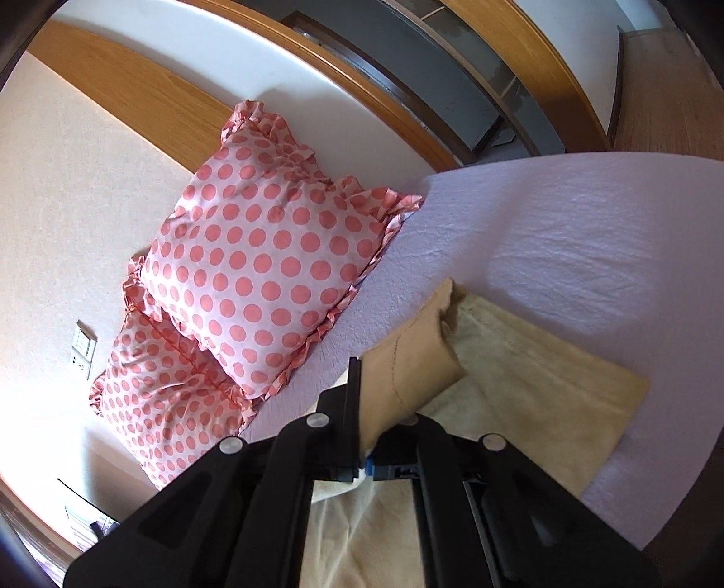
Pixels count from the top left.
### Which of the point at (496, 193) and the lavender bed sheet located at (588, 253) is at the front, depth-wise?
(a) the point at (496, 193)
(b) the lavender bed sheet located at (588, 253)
b

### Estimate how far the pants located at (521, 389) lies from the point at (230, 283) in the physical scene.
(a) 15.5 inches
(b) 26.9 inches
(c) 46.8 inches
a

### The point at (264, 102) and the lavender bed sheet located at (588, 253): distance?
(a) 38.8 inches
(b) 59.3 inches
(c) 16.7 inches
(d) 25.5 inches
d

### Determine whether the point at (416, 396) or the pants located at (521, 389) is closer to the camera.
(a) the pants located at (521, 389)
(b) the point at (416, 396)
b

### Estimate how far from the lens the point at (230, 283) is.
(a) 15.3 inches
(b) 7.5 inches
a

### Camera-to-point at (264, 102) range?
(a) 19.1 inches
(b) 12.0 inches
a

